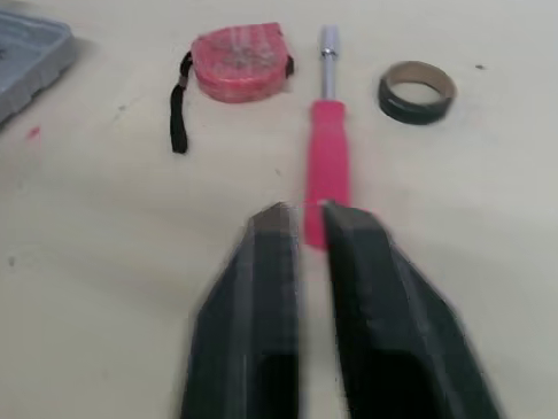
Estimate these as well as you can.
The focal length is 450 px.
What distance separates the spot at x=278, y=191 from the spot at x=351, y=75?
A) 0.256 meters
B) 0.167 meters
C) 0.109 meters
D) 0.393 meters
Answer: C
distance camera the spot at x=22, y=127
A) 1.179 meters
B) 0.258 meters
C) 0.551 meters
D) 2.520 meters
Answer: B
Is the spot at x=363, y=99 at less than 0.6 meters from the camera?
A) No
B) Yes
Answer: B
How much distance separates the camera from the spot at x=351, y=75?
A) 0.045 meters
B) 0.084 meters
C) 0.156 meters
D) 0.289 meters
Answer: D
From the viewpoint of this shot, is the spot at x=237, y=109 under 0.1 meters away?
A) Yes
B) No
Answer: B
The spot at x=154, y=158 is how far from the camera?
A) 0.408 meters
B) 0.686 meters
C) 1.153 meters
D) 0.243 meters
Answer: D
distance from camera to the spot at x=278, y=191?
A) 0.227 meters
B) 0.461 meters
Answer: A
